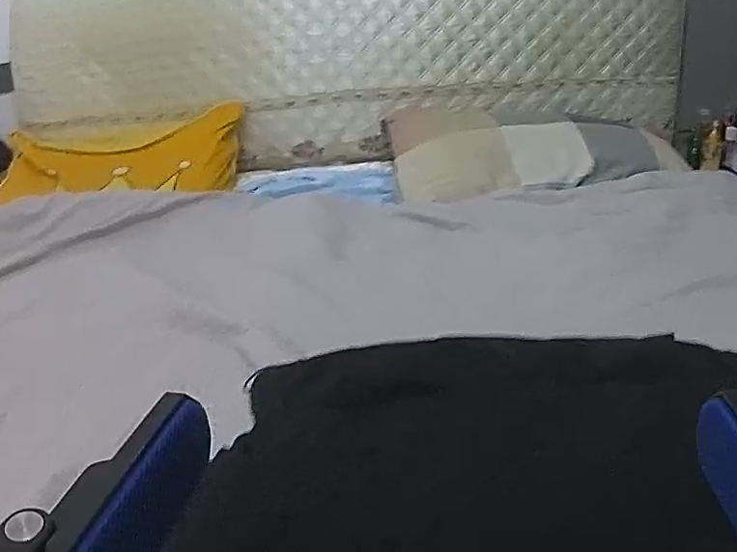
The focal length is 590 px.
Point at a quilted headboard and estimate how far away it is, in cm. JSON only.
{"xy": [326, 39], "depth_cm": 133.8}
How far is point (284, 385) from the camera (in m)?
0.53
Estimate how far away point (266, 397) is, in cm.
52.8
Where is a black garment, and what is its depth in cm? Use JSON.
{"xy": [455, 531], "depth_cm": 33.4}
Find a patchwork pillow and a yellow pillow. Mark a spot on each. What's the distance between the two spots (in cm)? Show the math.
Patchwork pillow: pixel (450, 156), depth ≈ 123.2 cm
Yellow pillow: pixel (155, 156), depth ≈ 118.5 cm
Offset across the image ≈ 65.4 cm
Depth offset = 123.2 - 118.5 = 4.7 cm
Straight-line distance = sqrt(offset across the image^2 + depth offset^2) = sqrt(65.4^2 + 4.7^2) = 65.6 cm
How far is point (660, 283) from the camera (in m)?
0.86
